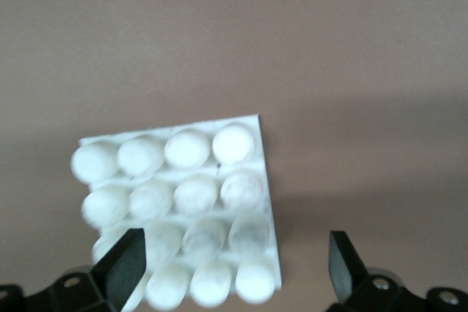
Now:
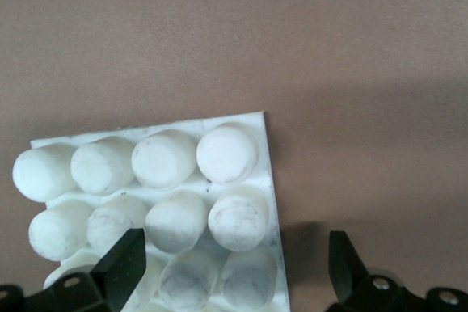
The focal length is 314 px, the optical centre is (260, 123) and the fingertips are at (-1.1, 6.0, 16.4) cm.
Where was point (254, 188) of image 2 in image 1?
[252, 170]
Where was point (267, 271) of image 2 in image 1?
[263, 229]
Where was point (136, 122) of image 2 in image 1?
[163, 123]
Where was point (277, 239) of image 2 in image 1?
[269, 207]
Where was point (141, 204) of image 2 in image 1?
[167, 185]
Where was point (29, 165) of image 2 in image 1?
[86, 155]
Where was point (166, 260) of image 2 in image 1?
[188, 224]
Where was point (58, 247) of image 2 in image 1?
[105, 218]
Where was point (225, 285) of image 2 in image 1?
[233, 238]
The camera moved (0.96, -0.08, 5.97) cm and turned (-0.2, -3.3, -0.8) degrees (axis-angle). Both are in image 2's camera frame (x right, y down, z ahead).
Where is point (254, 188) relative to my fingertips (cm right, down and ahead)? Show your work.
In image 1: (252, 170)
Lens distortion: small
Without the rotation = (252, 170) rotated by (0.2, 3.3, 0.8) degrees = (269, 169)
Shift in y = 169 - 188 = -19 px
Pixels from centre = 169 - 123 = 46 px
Depth = (focal length × move down - pixels from centre × move ahead) / shift = (314 × (-0.08) - 46 × 5.97) / (-19) = (-25.12 - 274.62) / (-19) = -299.74 / (-19) = 15.8 cm
Right of the camera = (x - centre x) × depth / focal length = (254 - 260) × 15.8 / 314 = -0.3 cm
Down from the camera = (y - centre y) × depth / focal length = (188 - 123) × 15.8 / 314 = 3.3 cm
From the fingertips = (right, down, depth) - fingertips = (-0.3, 3.3, 15.8) - (-1.1, 6.0, 16.4) = (0.8, -2.7, -0.6) cm
If I closed now, would that point be between the fingertips? no
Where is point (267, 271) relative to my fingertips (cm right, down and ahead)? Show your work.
In image 1: (263, 229)
Lens distortion: small
Without the rotation = (263, 229) rotated by (0.2, 3.3, 0.8) degrees = (280, 228)
Shift in y = 228 - 271 = -43 px
Pixels from centre = 228 - 123 = 105 px
Depth = (focal length × move down - pixels from centre × move ahead) / shift = (314 × (-0.08) - 105 × 5.97) / (-43) = (-25.12 - 626.85) / (-43) = -651.97 / (-43) = 15.2 cm
Right of the camera = (x - centre x) × depth / focal length = (267 - 260) × 15.2 / 314 = 0.3 cm
Down from the camera = (y - centre y) × depth / focal length = (271 - 123) × 15.2 / 314 = 7.2 cm
From the fingertips = (right, down, depth) - fingertips = (0.3, 7.2, 15.2) - (-1.1, 6.0, 16.4) = (1.4, 1.2, -1.2) cm
If I closed now, would that point be between the fingertips? maybe
